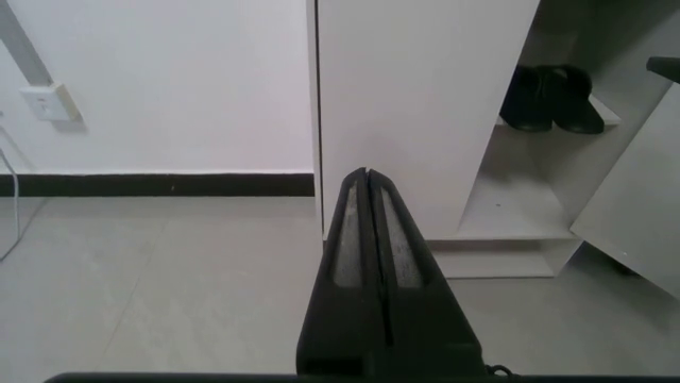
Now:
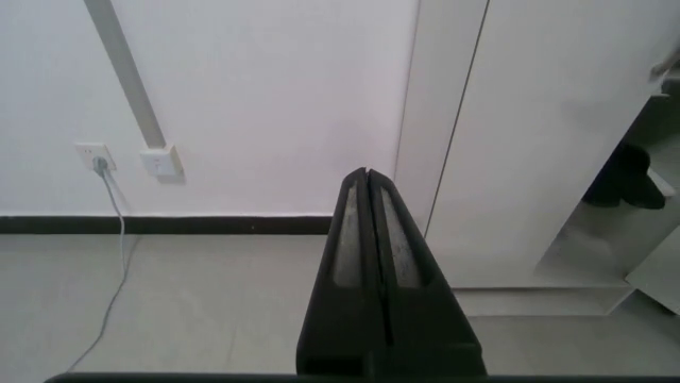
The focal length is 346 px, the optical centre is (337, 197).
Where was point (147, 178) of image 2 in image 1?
[41, 126]
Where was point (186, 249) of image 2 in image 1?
[95, 211]
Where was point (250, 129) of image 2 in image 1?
[144, 62]
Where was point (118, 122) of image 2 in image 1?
out of view
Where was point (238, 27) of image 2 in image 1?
out of view
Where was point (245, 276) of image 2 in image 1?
[155, 237]
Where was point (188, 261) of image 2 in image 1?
[94, 222]
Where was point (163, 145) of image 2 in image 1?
[48, 82]
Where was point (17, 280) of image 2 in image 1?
out of view
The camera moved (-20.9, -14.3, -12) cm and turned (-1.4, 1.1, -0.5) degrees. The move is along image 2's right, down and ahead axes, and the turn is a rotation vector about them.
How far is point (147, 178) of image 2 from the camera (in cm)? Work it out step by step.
Same point in image 1: (41, 126)
Lens distortion: small
With the camera's turn undone = (41, 126) rotated by (1.4, -1.1, 0.5) degrees = (28, 113)
Shift in x = 28 - 147 = -119 px
Pixels from centre = 28 - 337 = -309 px
Depth = (focal length × move right - pixels from centre × move ahead) / shift = (346 × (-20.9) - (-309) × (-12)) / (-119) = (-7231.4 - 3708) / (-119) = -10939.4 / (-119) = 91.9 cm
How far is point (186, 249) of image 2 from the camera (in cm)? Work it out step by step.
Same point in image 1: (95, 211)
Lens distortion: small
With the camera's turn undone = (95, 211) rotated by (1.4, -1.1, 0.5) degrees = (85, 201)
Shift in x = 85 - 186 = -101 px
Pixels from centre = 85 - 337 = -252 px
Depth = (focal length × move right - pixels from centre × move ahead) / shift = (346 × (-20.9) - (-252) × (-12)) / (-101) = (-7231.4 - 3024) / (-101) = -10255.4 / (-101) = 101.5 cm
